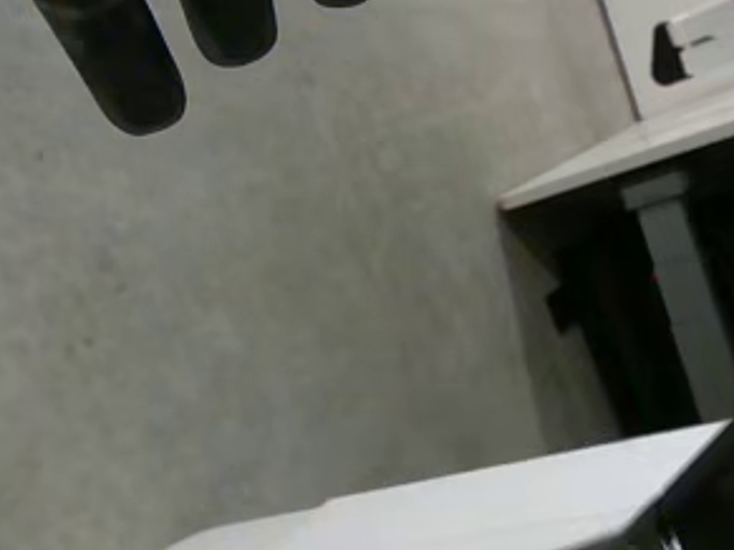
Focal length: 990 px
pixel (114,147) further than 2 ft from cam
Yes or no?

Yes

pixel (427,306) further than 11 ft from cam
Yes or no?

No

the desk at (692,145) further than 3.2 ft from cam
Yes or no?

Yes

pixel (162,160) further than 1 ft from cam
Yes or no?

Yes

